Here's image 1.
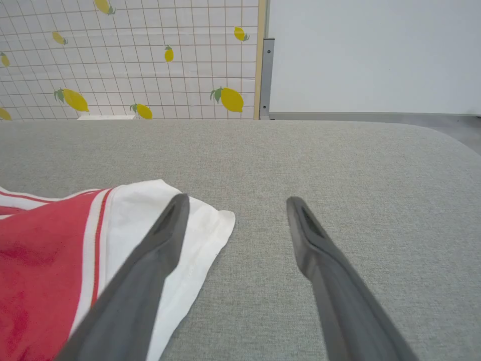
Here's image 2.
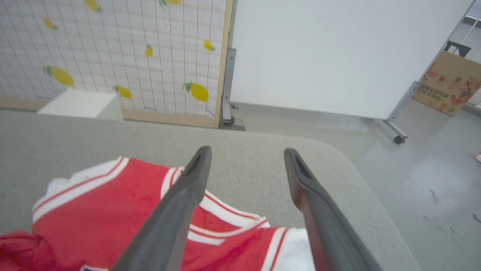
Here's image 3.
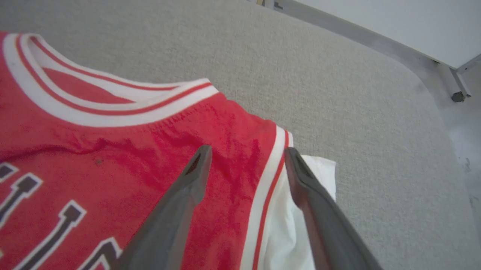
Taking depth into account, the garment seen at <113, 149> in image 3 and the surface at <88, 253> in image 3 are 6.0 cm apart.
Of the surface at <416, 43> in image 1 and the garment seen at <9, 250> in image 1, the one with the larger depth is the surface at <416, 43> in image 1.
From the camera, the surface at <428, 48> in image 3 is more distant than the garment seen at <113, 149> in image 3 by 75.7 cm.
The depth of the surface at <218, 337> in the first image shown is 16.1 cm.
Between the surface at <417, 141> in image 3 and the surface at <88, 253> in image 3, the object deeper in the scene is the surface at <417, 141> in image 3.
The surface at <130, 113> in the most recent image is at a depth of 12.6 cm.
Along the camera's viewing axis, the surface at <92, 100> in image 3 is 12.6 cm out.
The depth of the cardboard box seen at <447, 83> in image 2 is 159.7 cm.
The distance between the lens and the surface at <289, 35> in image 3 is 24.1 cm.
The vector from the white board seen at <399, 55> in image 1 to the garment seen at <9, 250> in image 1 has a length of 120.4 cm.
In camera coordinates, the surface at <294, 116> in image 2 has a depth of 123.2 cm.
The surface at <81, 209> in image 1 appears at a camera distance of 18.9 cm.
